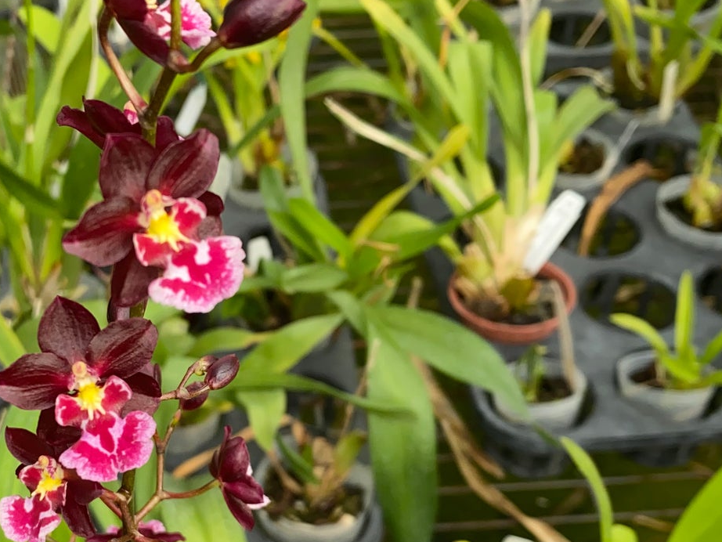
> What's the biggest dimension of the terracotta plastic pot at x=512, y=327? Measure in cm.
7.4 cm
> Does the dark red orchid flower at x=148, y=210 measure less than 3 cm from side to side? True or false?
false
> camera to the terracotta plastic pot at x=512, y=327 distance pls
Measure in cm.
86.4 cm
